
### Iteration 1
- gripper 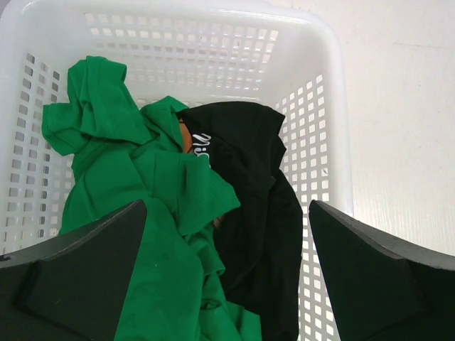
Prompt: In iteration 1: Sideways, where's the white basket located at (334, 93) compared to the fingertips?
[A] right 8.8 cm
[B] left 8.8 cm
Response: A


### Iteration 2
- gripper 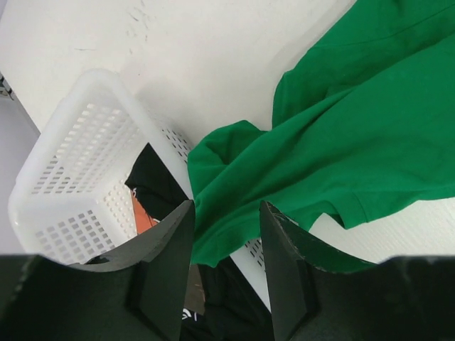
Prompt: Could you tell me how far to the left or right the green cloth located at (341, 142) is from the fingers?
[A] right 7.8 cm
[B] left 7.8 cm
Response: A

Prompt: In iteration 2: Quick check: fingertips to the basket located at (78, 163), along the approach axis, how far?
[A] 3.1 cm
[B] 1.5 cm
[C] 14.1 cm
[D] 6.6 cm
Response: C


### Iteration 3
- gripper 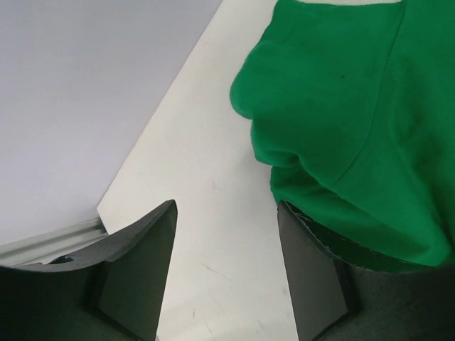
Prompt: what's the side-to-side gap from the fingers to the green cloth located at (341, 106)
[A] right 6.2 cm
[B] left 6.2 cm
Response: A

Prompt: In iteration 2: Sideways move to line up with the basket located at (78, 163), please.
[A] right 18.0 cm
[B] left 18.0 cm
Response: B

